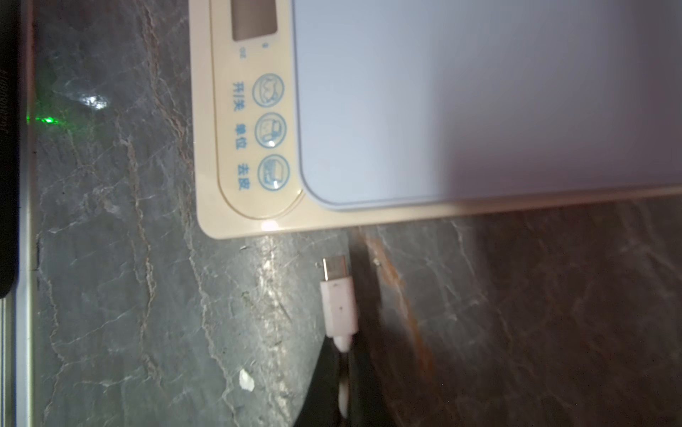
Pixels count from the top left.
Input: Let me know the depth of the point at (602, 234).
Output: 88 millimetres
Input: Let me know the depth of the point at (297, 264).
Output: 104 millimetres
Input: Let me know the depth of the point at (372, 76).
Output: 91 millimetres
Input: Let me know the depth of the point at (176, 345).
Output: 110 millimetres
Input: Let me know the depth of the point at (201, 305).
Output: 110 millimetres
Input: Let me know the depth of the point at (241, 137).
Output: 110 millimetres
